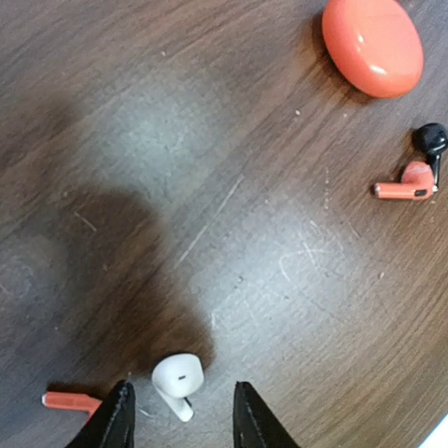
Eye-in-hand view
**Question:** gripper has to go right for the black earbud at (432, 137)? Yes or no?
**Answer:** yes

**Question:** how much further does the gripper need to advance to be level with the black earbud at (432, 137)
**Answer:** Roughly 5.2 cm ahead of the tips.

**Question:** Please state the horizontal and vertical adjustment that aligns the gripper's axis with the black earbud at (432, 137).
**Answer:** The gripper should go 11.2 cm to the right and 8.2 cm up.

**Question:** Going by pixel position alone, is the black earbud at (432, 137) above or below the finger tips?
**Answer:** The black earbud at (432, 137) appears above the finger tips in the shot.

